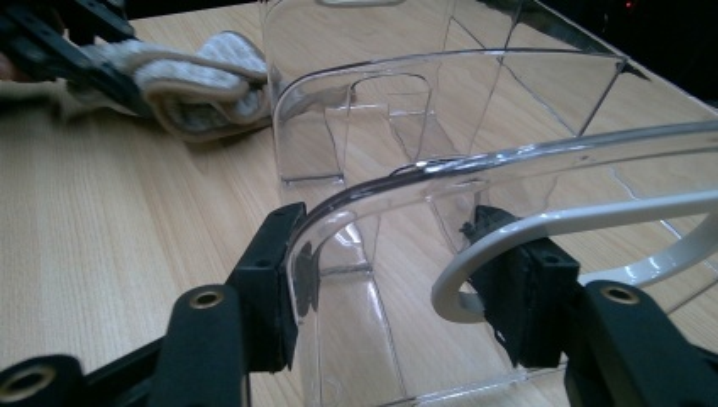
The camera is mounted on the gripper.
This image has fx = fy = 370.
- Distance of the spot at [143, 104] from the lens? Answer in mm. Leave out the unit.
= 257
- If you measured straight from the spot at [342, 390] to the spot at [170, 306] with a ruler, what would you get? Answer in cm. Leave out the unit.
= 10.2
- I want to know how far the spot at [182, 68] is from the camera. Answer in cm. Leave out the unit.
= 24.9
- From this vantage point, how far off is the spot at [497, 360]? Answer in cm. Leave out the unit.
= 18.6
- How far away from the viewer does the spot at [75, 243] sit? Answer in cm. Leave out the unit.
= 22.1
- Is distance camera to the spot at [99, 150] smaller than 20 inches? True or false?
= True
